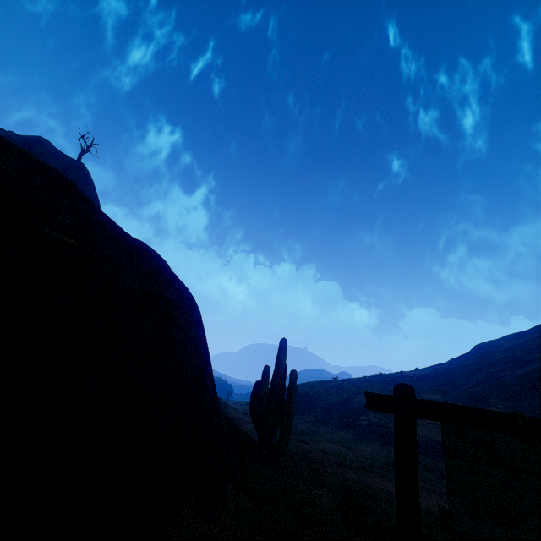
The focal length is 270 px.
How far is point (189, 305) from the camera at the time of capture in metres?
7.93

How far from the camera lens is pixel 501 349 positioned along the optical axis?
1320 inches

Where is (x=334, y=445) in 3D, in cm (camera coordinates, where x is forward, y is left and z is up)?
(1691, -399, -1096)

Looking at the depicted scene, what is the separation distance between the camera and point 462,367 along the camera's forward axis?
33.7 m

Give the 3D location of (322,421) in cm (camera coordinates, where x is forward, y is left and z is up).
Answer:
(2627, -505, -1465)

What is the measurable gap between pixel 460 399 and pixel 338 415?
420 inches

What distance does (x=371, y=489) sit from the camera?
834cm

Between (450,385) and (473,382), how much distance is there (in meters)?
4.69

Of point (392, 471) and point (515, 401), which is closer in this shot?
point (392, 471)

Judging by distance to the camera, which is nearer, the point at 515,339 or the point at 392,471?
the point at 392,471

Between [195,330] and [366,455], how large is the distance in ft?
42.2

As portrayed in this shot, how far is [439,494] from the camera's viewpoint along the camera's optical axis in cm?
945

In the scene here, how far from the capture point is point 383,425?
21.7 meters

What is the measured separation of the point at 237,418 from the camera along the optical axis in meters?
20.6

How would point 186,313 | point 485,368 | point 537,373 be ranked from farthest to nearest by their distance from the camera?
point 485,368 → point 537,373 → point 186,313

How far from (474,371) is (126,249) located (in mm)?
37719

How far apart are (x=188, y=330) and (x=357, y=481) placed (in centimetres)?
745

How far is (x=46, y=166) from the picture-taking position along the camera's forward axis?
24.4ft

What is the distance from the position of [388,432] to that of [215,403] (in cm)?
1792

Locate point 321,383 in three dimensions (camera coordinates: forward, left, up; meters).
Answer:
(43.50, -8.22, -18.15)

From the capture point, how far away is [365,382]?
37.5 meters

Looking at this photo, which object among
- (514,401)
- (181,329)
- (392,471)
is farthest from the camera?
(514,401)

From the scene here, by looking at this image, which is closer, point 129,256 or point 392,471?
point 129,256
